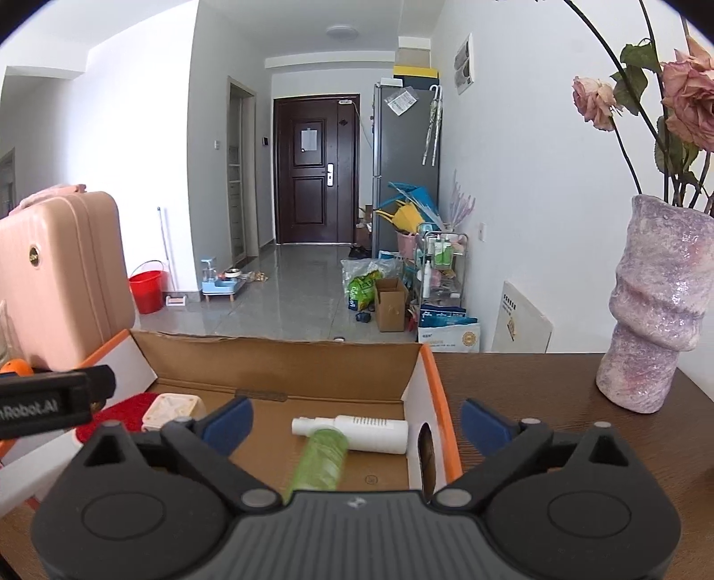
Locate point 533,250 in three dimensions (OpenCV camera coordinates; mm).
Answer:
(601, -247, 1009)

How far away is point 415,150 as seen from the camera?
245.2 cm

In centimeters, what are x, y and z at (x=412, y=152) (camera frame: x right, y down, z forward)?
(45.1, -139.7, 246.1)

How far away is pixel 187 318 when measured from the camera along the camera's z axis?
2.36 meters

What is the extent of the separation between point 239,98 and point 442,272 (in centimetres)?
315.8

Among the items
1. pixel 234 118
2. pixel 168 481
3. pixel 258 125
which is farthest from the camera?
pixel 258 125

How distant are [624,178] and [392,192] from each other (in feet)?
7.19

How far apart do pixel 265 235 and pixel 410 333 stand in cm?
287.6

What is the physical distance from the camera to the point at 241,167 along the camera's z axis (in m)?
3.34

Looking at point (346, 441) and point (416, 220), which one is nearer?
point (346, 441)

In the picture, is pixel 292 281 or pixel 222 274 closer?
pixel 222 274

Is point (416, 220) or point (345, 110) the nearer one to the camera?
point (416, 220)

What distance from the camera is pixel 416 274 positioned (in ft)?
6.81

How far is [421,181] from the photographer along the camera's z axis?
256.1 centimetres

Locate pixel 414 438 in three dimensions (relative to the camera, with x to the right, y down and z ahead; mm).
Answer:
(45, 92, 249)

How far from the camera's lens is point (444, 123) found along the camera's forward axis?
220.9 cm

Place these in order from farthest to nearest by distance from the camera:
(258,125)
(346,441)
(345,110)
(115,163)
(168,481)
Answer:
(345,110), (258,125), (115,163), (346,441), (168,481)

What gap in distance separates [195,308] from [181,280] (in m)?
0.29

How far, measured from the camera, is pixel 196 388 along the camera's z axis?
0.33 meters

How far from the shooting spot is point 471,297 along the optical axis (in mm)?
1706

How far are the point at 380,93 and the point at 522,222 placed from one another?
194.5 centimetres

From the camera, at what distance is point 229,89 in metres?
2.50

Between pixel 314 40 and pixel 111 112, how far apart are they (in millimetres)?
2362
